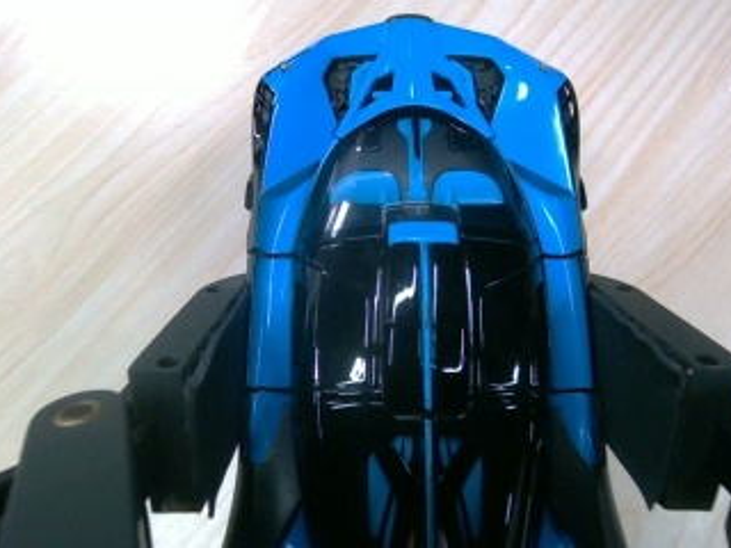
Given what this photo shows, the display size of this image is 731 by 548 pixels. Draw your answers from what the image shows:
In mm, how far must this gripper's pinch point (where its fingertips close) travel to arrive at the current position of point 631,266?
82

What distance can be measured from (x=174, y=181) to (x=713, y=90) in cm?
18.7

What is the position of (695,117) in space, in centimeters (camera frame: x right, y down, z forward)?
(11.2, -5.3, 16.6)

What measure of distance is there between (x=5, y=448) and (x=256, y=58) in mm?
150

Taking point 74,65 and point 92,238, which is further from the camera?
point 74,65

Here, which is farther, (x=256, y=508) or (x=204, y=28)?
(x=204, y=28)

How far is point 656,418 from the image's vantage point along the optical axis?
0.067m

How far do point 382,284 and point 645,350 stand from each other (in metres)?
0.039

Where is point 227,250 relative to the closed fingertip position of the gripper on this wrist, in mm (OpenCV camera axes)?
(-54, -14, 45)

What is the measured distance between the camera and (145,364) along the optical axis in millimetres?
64

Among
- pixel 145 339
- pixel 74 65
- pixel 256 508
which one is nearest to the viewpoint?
pixel 256 508

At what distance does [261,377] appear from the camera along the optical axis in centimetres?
7.9

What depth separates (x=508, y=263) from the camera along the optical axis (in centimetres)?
8.1

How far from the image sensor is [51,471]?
5.1cm

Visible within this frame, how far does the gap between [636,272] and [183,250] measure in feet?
0.464

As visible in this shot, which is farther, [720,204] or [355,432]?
[720,204]

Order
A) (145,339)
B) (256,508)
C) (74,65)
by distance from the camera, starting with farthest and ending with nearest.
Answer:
1. (74,65)
2. (145,339)
3. (256,508)

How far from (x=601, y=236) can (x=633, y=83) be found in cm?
6.0

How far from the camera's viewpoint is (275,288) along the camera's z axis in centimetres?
8.2

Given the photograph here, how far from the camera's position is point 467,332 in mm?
78

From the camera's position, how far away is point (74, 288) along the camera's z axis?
15.6 centimetres

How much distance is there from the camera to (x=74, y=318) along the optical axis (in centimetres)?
15.3

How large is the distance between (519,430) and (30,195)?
6.79 inches

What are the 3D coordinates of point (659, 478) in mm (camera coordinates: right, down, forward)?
(41, 28, 68)

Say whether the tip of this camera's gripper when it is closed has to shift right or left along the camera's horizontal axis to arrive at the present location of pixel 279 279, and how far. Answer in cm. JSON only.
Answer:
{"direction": "left", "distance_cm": 2.4}

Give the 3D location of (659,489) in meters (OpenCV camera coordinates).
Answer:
(0.041, 0.030, 0.068)

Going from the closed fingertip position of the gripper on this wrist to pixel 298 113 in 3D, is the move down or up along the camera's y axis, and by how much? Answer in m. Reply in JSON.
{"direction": "up", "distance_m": 0.036}
